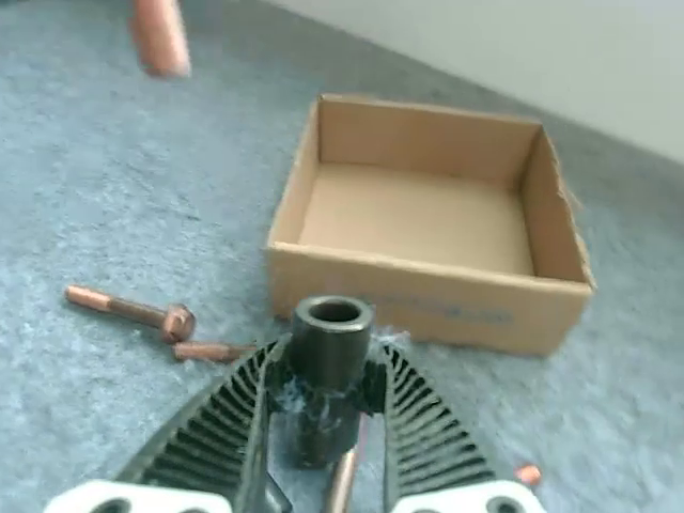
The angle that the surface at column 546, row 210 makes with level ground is 87 deg.
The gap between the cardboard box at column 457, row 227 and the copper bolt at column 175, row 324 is 40mm.
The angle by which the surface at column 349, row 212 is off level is 3 deg.
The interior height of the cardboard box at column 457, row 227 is 53mm.
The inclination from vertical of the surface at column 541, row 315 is 0 deg.
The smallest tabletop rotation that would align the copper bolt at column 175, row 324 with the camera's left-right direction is 25 deg.
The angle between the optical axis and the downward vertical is 43 deg.
